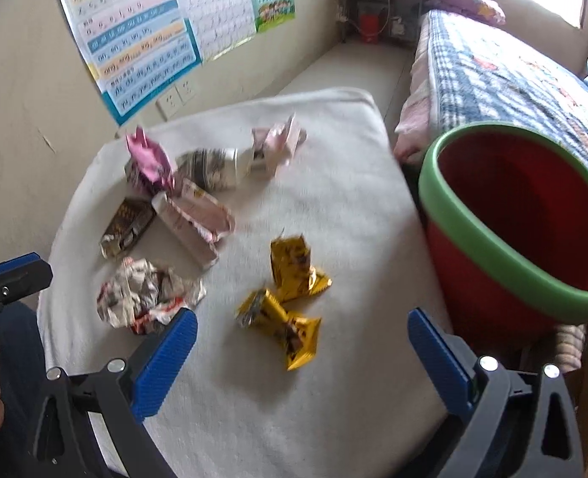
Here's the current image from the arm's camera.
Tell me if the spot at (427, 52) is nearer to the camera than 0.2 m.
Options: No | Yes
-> No
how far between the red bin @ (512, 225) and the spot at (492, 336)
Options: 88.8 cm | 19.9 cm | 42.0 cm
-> 19.9 cm
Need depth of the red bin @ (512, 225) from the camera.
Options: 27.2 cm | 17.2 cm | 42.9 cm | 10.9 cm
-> 27.2 cm
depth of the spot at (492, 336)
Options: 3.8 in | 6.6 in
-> 6.6 in
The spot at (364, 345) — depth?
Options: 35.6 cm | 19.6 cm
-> 19.6 cm
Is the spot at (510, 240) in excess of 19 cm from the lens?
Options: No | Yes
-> Yes
